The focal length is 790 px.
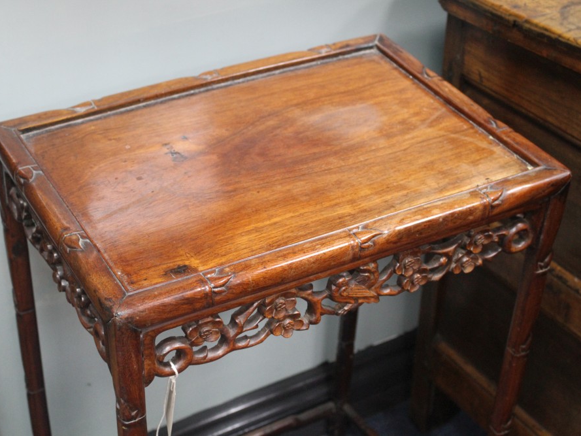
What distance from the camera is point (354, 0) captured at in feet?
4.21

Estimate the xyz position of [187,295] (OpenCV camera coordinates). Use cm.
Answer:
(-10, 7, 76)

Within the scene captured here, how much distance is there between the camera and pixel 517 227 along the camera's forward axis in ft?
3.15

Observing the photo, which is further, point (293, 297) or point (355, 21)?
point (355, 21)

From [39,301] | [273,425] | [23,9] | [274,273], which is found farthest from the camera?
[273,425]

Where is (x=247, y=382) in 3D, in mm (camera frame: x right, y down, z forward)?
(-84, 319, 1530)

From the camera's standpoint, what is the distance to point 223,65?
1.22 m

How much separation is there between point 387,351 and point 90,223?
99 centimetres

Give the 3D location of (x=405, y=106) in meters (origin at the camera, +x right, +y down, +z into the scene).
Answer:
(0.15, -0.15, 1.06)

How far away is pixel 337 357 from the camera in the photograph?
151cm

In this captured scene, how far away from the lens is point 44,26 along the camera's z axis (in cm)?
105

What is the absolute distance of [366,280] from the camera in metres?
0.89

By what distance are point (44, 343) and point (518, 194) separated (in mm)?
780

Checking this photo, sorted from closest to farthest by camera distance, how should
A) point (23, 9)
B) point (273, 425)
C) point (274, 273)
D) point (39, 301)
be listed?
point (274, 273)
point (23, 9)
point (39, 301)
point (273, 425)

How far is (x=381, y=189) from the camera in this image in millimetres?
906

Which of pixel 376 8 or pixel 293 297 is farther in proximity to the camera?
pixel 376 8

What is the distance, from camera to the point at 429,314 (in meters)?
1.49

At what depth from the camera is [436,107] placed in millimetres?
1059

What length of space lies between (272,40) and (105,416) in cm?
72

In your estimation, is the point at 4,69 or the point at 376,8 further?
the point at 376,8

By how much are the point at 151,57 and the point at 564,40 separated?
571 mm

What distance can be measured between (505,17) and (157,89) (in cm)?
49

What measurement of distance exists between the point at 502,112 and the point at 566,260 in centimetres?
24
